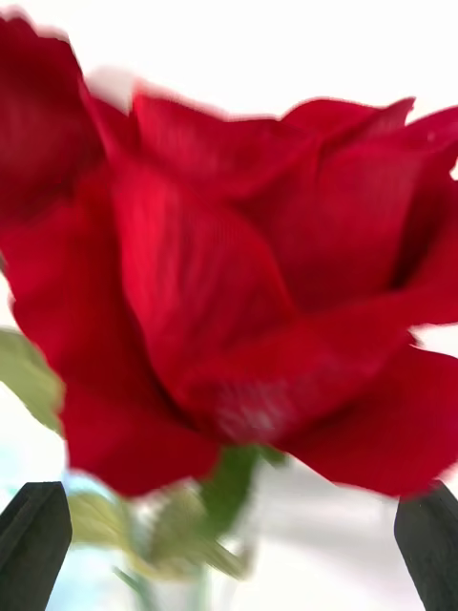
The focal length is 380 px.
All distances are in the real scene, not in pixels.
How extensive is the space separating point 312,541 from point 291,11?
0.528 ft

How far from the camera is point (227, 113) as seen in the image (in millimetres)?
111

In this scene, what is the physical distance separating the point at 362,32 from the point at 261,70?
2.7 centimetres

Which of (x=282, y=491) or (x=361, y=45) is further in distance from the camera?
(x=282, y=491)

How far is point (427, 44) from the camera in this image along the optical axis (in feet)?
0.281

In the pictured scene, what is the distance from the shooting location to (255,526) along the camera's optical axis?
0.138m

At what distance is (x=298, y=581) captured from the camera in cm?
13.3

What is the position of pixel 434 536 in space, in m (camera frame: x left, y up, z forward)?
(-0.046, -0.050, 0.081)

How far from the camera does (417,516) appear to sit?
0.087 m

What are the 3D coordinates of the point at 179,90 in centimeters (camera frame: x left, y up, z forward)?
(1.4, 6.8, 11.7)

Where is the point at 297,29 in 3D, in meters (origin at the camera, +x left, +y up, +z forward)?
(-0.019, 0.073, 0.098)

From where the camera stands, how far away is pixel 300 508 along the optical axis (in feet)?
0.414

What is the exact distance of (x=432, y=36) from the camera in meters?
0.085

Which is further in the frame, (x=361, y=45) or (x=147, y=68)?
(x=147, y=68)

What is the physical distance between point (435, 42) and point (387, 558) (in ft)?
0.466

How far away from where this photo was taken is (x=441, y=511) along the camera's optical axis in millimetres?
80

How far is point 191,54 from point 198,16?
0.033 feet

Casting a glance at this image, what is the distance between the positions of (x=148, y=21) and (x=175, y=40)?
13 mm

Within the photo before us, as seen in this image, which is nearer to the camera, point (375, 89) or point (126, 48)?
point (375, 89)

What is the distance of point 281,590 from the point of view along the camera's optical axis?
137 millimetres
